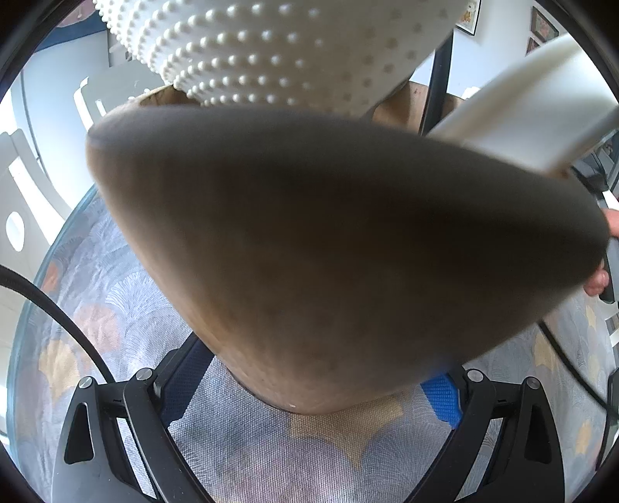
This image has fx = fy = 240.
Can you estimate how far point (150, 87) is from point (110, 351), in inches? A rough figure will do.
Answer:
25 in.
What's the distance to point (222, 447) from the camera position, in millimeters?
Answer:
75 mm.
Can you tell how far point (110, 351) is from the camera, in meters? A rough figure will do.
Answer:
0.10 m.
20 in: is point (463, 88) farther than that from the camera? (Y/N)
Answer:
Y.
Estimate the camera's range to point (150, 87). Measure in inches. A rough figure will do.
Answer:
15 in.
